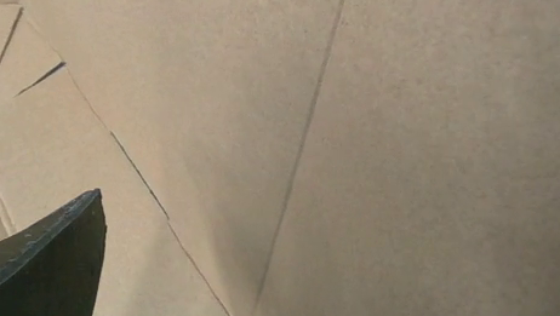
For this photo, is the surface at (35, 162) or the surface at (17, 74) closer to the camera?
the surface at (35, 162)
Which one is deeper in the image, the surface at (480, 311) or the surface at (113, 171)?
the surface at (113, 171)
Compute the depth of the surface at (90, 243) in camera coordinates.
12.8cm
Next, the distance between the surface at (90, 243) and the surface at (17, 74).
19.7cm
Please report the distance between the lens and the surface at (138, 237).
22.6cm
How far is the surface at (480, 311) away from the surface at (113, 171)?
19.7cm
How far away from the viewer does the surface at (171, 224) sit?
22.7cm
